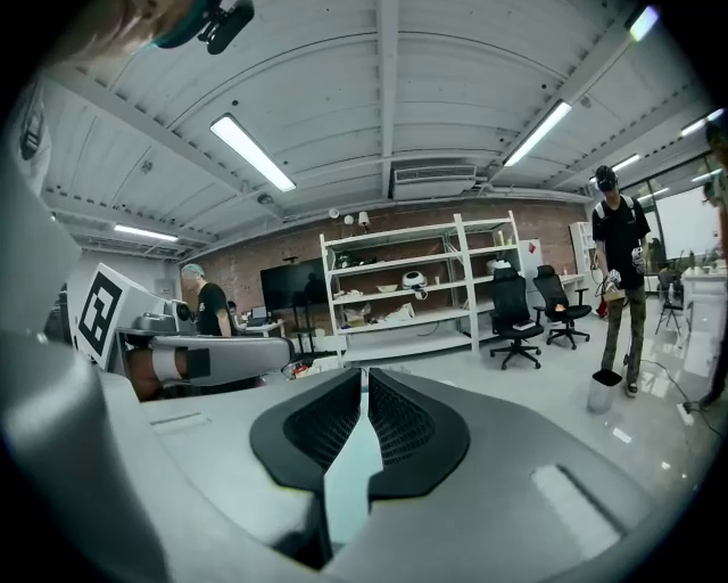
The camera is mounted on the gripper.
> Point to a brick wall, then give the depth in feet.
<444, 216>, 9 ft
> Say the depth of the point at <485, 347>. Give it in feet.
7 ft.
